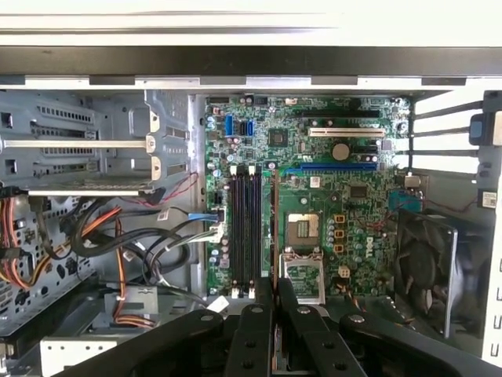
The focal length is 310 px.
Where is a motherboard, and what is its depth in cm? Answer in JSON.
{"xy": [300, 168], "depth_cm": 36.8}
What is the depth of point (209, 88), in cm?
21.4
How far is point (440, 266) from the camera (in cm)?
25.5
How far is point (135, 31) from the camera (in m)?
0.361
